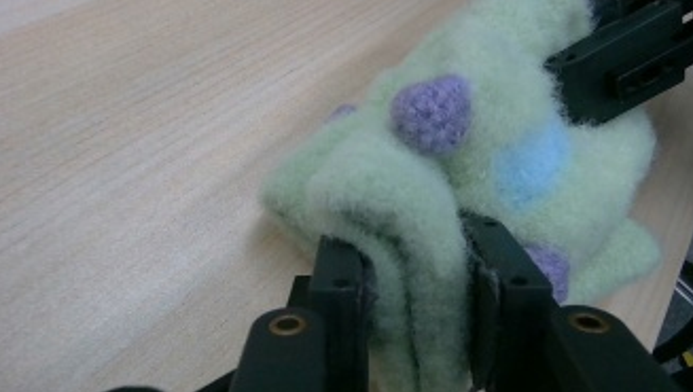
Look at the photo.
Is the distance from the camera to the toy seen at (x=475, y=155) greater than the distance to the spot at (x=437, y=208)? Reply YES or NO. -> YES
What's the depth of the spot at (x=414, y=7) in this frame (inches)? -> around 7.1in
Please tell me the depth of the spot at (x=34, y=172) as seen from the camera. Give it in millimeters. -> around 107mm
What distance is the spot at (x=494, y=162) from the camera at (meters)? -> around 0.105m
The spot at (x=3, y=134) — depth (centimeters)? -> around 10.9cm
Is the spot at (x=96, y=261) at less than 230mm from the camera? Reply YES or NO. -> YES
